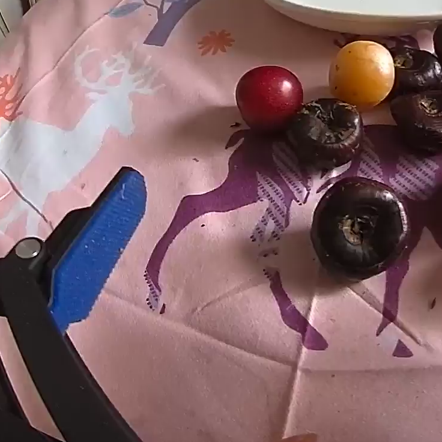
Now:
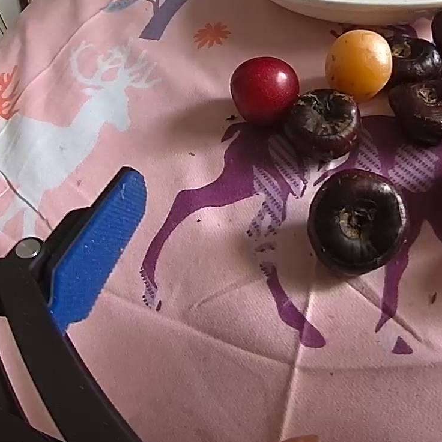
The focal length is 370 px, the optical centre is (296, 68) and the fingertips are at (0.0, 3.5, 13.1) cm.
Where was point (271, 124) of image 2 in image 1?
[275, 131]
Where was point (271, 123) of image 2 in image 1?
[275, 130]
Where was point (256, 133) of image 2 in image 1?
[260, 140]
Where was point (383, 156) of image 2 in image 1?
[385, 164]
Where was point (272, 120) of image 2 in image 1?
[276, 127]
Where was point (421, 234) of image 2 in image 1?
[421, 241]
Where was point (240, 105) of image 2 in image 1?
[244, 112]
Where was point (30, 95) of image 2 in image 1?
[33, 97]
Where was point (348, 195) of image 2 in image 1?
[351, 202]
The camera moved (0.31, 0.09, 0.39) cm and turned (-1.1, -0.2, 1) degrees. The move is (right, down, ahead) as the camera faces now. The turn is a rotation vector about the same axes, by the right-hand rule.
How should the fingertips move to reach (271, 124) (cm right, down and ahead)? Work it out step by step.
Match in image 1: (275, 131)
Lens distortion: small
With the camera's turn undone = (275, 131) rotated by (1.1, 0.2, -1) degrees = (277, 124)
Shift in x = 277 - 271 = 6 px, too small to triangulate
Depth ≈ 20.5 cm
Right of the camera = (x - centre x) × depth / focal length = (271 - 296) × 20.5 / 370 = -1.4 cm
Down from the camera = (y - centre y) × depth / focal length = (124 - 68) × 20.5 / 370 = 3.1 cm
From the fingertips = (right, down, depth) - fingertips = (-1.4, 3.1, 20.5) - (0.0, 3.5, 13.1) = (-1.4, -0.4, 7.4) cm
Between the fingers? no
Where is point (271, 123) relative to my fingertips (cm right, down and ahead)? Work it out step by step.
Match in image 1: (275, 130)
Lens distortion: small
With the camera's turn undone = (275, 130) rotated by (1.1, 0.2, -1) degrees = (277, 123)
Shift in x = 277 - 271 = 6 px, too small to triangulate
Depth ≈ 20.5 cm
Right of the camera = (x - centre x) × depth / focal length = (271 - 296) × 20.5 / 370 = -1.4 cm
Down from the camera = (y - centre y) × depth / focal length = (123 - 68) × 20.5 / 370 = 3.0 cm
From the fingertips = (right, down, depth) - fingertips = (-1.4, 3.0, 20.5) - (0.0, 3.5, 13.1) = (-1.4, -0.5, 7.4) cm
Between the fingers? no
